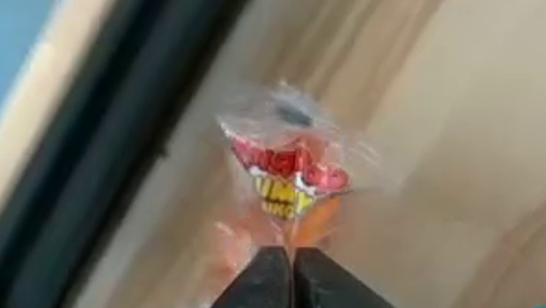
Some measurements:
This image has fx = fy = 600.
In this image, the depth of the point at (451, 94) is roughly 12.6 cm.
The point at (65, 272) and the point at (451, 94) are 9.3 cm apart.
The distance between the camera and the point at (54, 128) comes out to 13.0 cm.
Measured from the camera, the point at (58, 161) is 12.9 cm away.
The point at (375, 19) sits 13.1 cm from the camera.
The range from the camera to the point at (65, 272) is 13.3 cm.
